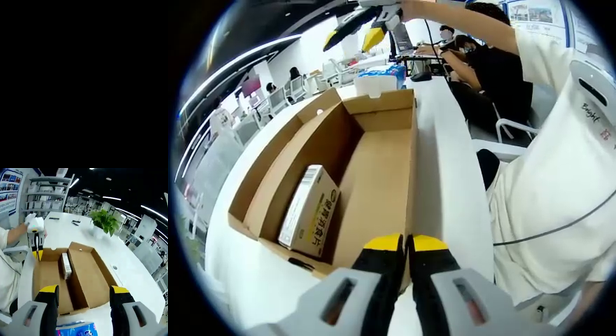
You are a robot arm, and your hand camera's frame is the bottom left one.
What distance is the point at [47, 275] from the camera at in cm? Just the number.
30.5
Is the point at [90, 304] less than 12 centimeters from the camera? Write 1 for yes and 0 for no.
0
Range to the point at [106, 225] in cm? Just the number.
69.4
